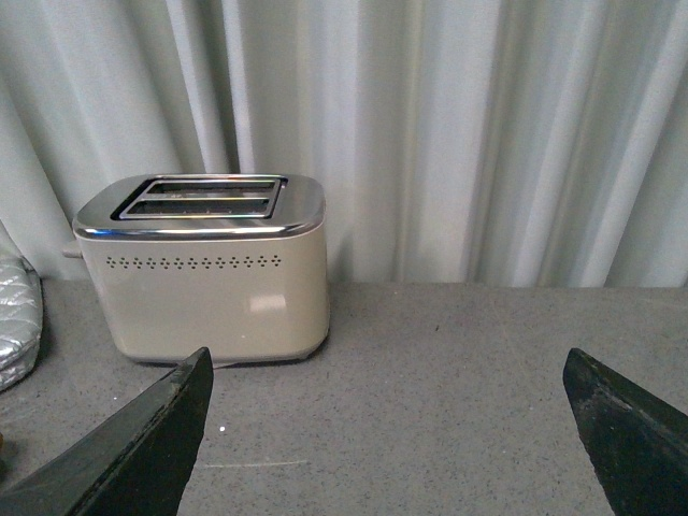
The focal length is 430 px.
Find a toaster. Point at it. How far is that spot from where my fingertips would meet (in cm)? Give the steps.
Where the fingertips would meet: at (378, 359), depth ≈ 10.0 cm
Toaster: at (209, 260), depth ≈ 40.7 cm
Forward = object depth − fingertip depth = 40.7 − 10.0 = 30.7 cm
Right of the fingertips ≈ -13.7 cm
Down from the fingertips ≈ -2.5 cm
Total distance = √(forward² + right² + down²) = √(30.7² + (-13.7)² + (-2.5)²) = 33.7 cm
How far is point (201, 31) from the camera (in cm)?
49.9
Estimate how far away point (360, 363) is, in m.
0.50
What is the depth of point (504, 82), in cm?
52.7
